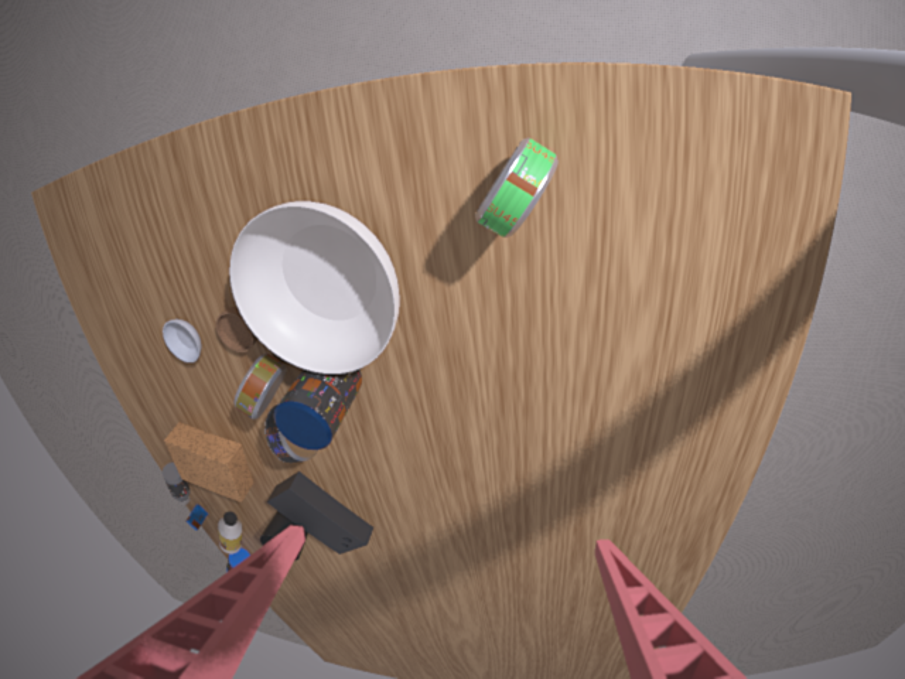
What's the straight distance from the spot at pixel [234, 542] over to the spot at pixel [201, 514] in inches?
4.3 inches.
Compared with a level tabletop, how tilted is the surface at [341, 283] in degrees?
0 degrees.
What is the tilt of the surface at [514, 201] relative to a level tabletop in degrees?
0 degrees.
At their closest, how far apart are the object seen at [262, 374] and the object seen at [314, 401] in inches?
1.1 inches.
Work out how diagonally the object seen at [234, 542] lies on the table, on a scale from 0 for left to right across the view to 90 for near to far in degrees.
66 degrees.
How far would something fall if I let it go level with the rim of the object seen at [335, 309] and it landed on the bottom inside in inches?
2.1 inches.
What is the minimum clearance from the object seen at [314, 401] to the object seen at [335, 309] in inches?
0.3 inches.
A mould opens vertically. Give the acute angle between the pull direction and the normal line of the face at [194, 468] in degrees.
0 degrees.
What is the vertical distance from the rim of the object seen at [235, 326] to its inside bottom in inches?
0.4 inches.
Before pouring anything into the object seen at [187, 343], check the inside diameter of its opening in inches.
2.6 inches.
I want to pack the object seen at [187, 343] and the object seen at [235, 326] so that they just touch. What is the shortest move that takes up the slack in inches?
1.7 inches.
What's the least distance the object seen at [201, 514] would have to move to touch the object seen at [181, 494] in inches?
1.5 inches.
